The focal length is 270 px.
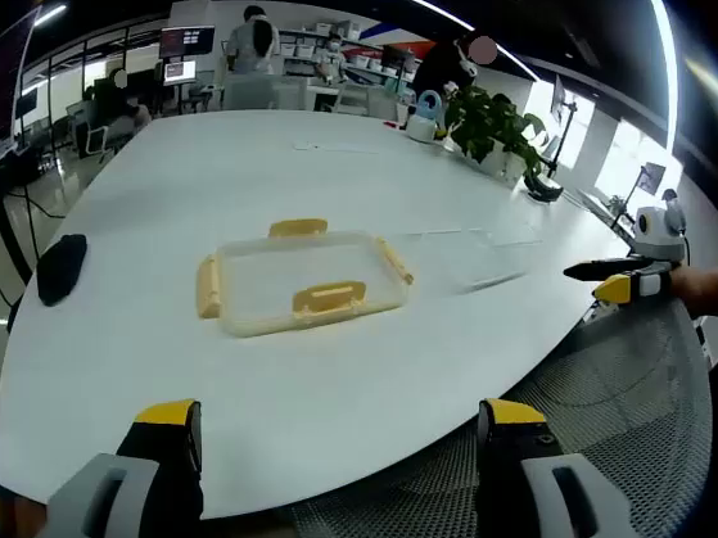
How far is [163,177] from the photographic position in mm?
366

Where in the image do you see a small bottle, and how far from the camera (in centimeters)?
(427, 114), 90.4 centimeters

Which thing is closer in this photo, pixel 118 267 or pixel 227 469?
pixel 227 469

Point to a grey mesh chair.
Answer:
(615, 403)

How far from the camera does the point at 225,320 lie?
0.650 ft

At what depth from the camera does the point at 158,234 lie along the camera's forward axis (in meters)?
0.256

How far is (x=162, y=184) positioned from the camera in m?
0.347

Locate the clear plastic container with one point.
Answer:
[301, 283]

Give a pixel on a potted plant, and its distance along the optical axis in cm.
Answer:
[495,120], 67.3 cm

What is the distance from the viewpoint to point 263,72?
1.881m

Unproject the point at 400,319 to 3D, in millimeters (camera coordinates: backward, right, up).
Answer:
(-242, 37, -45)

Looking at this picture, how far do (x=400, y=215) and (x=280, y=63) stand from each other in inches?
121.41

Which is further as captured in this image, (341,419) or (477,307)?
(477,307)

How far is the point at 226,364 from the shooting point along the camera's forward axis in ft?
0.558

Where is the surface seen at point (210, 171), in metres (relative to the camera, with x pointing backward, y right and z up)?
(-0.405, -0.260, 0.174)

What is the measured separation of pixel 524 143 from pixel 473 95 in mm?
235

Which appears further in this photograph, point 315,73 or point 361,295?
point 315,73

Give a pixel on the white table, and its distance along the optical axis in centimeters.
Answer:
(332, 172), 47.8 centimeters

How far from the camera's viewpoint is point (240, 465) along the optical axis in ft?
0.392

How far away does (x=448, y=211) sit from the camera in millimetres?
461

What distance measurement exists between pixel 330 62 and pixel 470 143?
424.7 cm

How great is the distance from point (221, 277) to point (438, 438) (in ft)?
0.743
